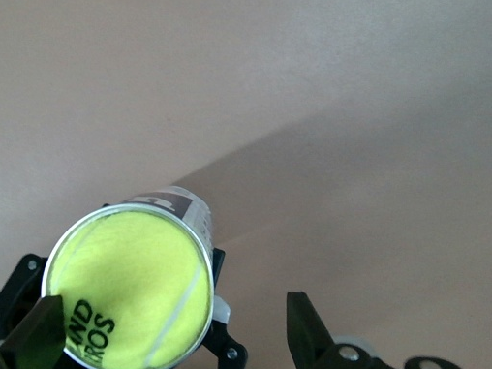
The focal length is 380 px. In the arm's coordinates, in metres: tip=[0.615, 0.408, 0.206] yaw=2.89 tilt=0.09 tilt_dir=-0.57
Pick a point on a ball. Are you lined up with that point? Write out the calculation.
Ball: at (133, 297)
Where the gripper would land: (177, 299)
Error right in the picture ~ -0.015 m
Error up in the picture ~ 0.009 m
Picture right, in the arm's axes = (cos(yaw), sin(yaw)) = (cos(2.89), sin(2.89)) = (-0.969, 0.249)
Picture up, in the arm's axes = (-sin(yaw), cos(yaw)) = (-0.249, -0.969)
Move = error right * picture right + error up * picture up = -0.015 * (-0.969, 0.249) + 0.009 * (-0.249, -0.969) = (0.012, -0.012) m
New position = tip + move = (0.615, 0.408) + (0.012, -0.012) = (0.627, 0.396) m
Length of the move = sqrt(0.012**2 + (-0.012)**2) = 0.017 m
Lined up (within 0.02 m)? 0.017 < 0.02, so yes
